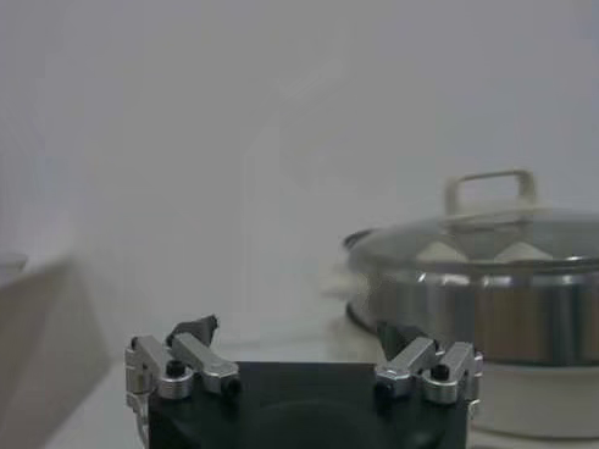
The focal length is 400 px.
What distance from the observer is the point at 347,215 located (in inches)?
28.00

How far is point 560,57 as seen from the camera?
68.4 centimetres

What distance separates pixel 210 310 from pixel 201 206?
0.186 m

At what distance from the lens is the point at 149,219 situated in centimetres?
70.2

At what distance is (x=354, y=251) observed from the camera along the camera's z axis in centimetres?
38.8

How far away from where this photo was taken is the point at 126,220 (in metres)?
0.701

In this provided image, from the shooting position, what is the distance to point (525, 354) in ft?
0.941

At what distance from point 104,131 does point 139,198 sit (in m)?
0.134

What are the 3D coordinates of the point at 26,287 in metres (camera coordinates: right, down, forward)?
(-0.496, 0.114, 0.699)

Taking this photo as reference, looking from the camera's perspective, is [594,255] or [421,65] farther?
[421,65]

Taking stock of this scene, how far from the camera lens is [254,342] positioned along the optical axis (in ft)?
2.343

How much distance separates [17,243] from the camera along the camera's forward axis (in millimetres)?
698

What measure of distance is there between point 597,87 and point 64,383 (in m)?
1.070

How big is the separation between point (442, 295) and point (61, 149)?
2.240 feet

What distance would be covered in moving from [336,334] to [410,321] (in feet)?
0.353

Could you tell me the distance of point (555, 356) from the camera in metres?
0.282

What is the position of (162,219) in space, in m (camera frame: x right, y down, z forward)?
(-0.244, -0.010, 0.703)

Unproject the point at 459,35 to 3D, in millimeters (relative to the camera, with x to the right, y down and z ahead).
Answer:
(274, -323, 699)

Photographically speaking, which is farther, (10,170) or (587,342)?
(10,170)

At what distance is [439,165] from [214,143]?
0.396m

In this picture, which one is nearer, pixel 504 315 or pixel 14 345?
pixel 504 315
